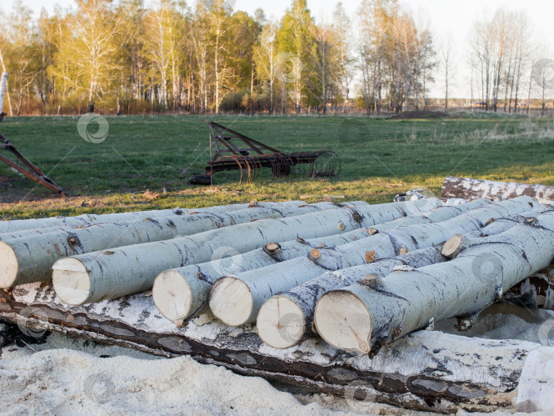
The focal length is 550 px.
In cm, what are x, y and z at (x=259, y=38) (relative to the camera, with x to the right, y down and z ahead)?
(-146, -1412, 4595)

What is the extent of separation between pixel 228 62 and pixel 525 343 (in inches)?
1695

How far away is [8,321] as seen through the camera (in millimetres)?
3821

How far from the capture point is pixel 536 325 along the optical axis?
407 centimetres

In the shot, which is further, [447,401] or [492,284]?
[492,284]

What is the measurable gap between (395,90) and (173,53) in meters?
19.8

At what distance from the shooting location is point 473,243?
403 cm

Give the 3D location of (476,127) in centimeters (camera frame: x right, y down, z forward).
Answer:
(917, -369, 2541)

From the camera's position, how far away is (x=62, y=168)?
12.8 metres

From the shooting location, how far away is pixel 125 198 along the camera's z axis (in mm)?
9456

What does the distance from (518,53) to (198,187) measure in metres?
44.6

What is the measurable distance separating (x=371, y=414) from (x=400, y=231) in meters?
1.99

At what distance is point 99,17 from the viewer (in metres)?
36.3

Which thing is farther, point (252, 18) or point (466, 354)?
point (252, 18)

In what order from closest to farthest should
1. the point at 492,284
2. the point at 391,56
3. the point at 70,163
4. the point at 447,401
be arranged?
the point at 447,401 → the point at 492,284 → the point at 70,163 → the point at 391,56

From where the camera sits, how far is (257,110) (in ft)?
135

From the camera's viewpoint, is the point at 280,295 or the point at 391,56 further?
the point at 391,56

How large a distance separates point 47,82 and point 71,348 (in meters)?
48.4

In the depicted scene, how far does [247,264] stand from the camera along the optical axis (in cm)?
348

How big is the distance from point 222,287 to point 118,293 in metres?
0.75

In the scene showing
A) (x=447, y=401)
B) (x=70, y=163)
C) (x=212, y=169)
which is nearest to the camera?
(x=447, y=401)

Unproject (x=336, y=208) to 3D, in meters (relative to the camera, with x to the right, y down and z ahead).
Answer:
(0.58, 0.01, 5.38)

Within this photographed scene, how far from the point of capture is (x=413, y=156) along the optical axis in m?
15.8
